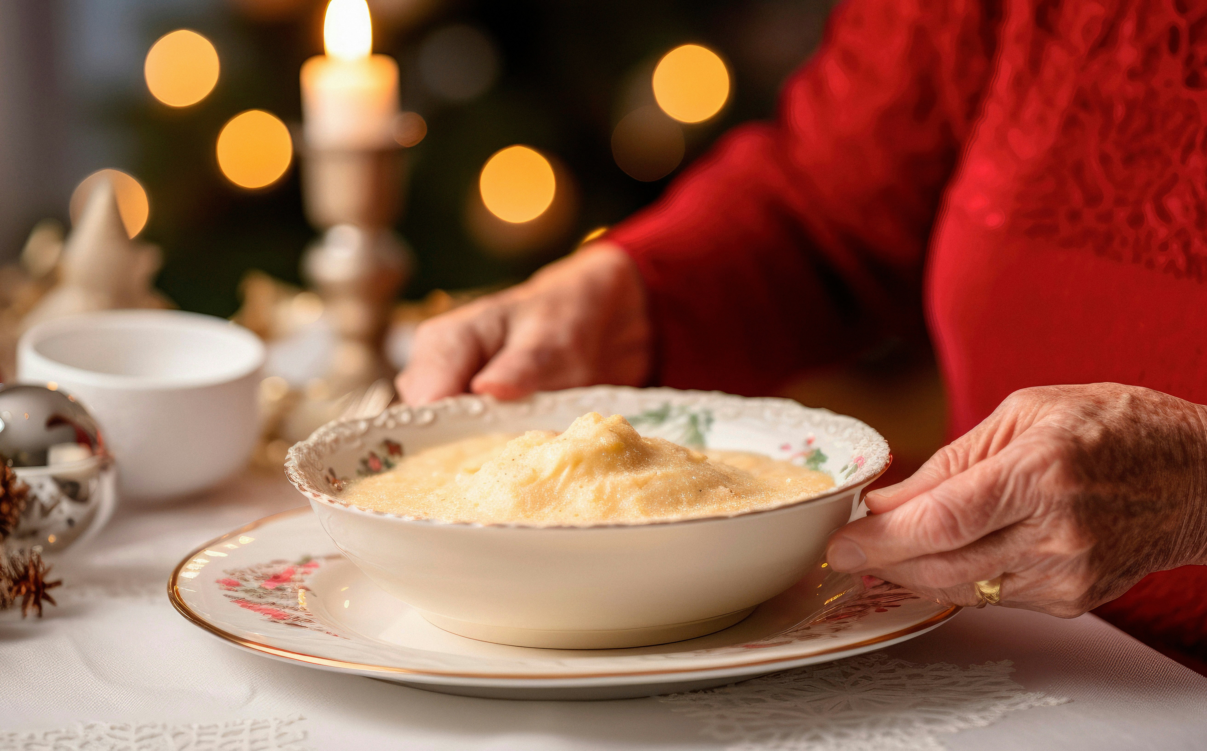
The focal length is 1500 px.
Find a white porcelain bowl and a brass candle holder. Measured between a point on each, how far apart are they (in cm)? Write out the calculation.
White porcelain bowl: at (599, 556), depth ≈ 45.6 cm
Brass candle holder: at (357, 248), depth ≈ 86.7 cm
Difference in the image plane ≈ 19.1 cm
Depth difference = 86.7 − 45.6 = 41.1 cm
Total distance = √(difference in the image plane² + depth difference²) = √(19.1² + 41.1²) = 45.3 cm
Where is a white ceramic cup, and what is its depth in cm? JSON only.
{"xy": [157, 393], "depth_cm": 65.2}
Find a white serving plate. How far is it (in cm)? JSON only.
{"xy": [397, 646], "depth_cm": 48.7}
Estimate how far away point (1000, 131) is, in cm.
66.9
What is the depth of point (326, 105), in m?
0.856
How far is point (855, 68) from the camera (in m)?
0.800
